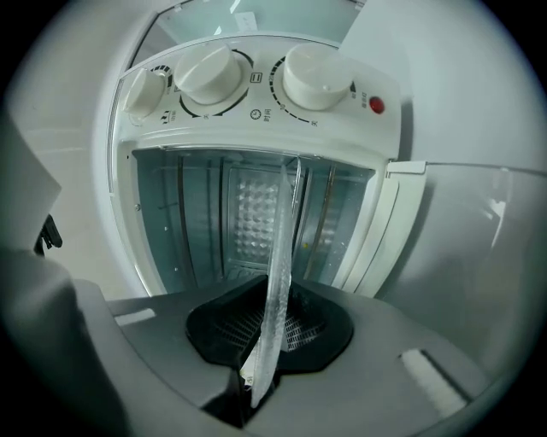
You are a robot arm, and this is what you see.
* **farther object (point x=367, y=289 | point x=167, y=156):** point x=167, y=156
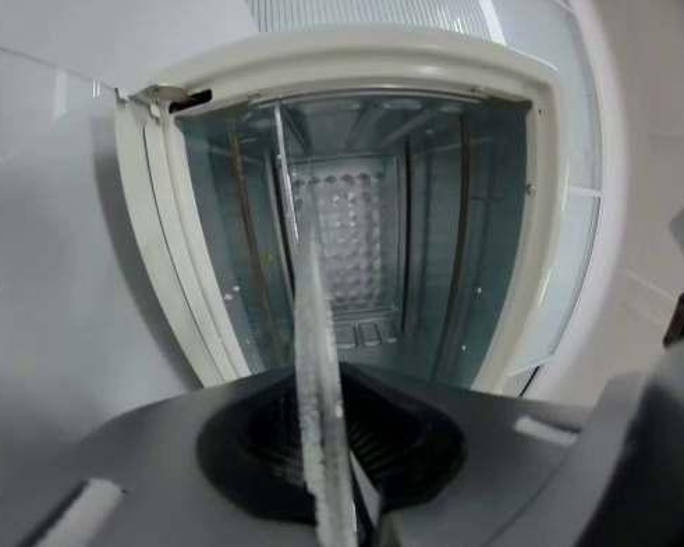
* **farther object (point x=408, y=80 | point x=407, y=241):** point x=407, y=241
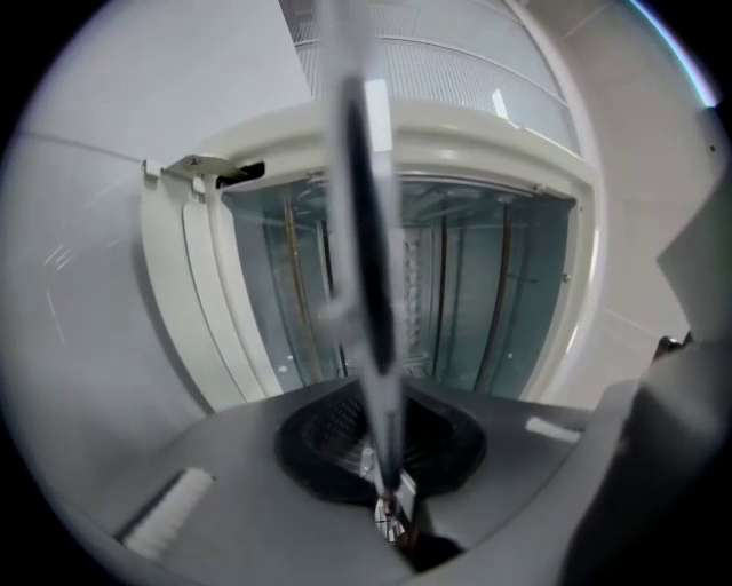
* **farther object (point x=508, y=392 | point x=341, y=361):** point x=341, y=361
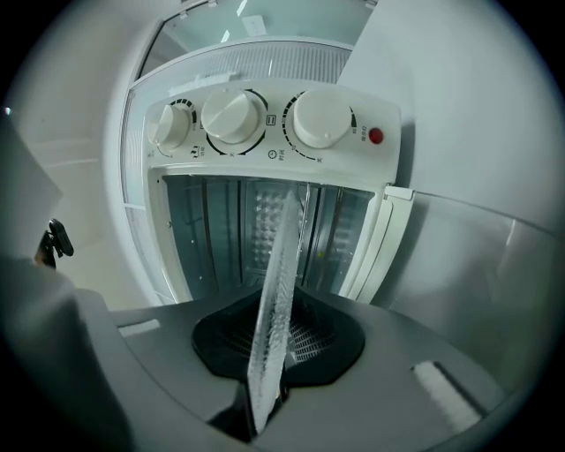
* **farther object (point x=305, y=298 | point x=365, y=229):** point x=365, y=229
